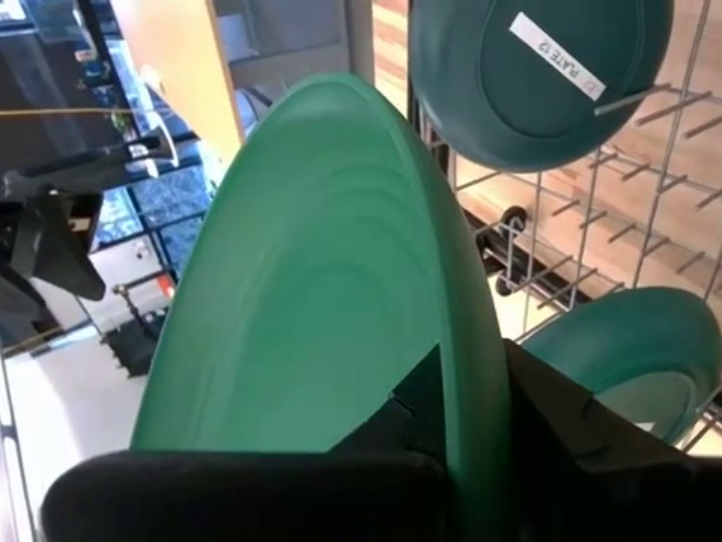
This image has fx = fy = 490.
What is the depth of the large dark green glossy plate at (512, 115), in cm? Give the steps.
Physical size ≈ 17.8 cm
Edge pixels: (414, 85), (652, 85)
Apparent size = 652 − 414 = 238 px
Depth = focal length × physical size / apparent size = 490 × 17.8 / 238 = 36.6 cm
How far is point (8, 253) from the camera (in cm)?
30.3
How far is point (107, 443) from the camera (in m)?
3.735
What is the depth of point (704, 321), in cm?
37.2
